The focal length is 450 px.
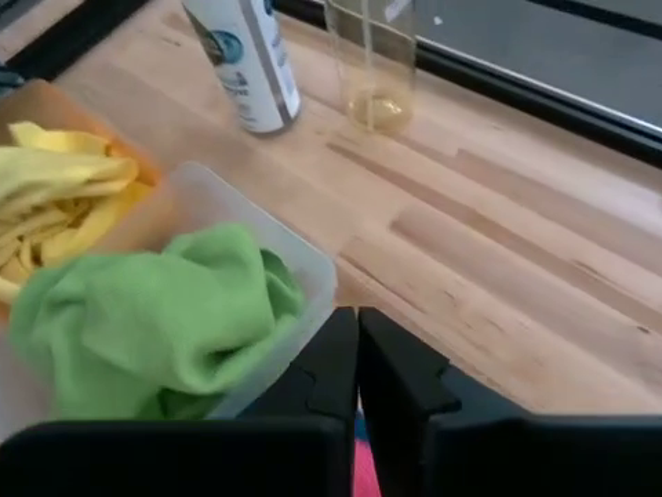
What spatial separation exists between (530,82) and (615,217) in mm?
161

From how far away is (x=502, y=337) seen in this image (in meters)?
0.356

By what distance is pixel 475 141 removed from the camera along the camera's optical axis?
44.4 centimetres

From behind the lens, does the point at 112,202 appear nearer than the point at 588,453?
No

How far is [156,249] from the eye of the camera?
44.5 cm

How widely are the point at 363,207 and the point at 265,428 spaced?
402mm

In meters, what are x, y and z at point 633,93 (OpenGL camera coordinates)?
(0.993, 0.510, -1.496)

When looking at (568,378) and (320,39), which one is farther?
(320,39)

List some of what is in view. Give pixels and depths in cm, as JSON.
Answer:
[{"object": "green towels", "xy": [152, 325], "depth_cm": 27.7}]

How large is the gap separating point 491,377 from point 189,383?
8.73 inches

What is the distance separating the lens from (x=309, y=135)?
1.582ft

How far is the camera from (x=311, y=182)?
0.454m

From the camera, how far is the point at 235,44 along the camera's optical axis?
1.253 ft

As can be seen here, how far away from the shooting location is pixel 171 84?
0.561 meters

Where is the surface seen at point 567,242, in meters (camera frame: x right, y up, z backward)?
(0.199, 0.005, -0.383)

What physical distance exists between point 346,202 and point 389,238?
0.058m

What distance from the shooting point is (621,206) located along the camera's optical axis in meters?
0.390
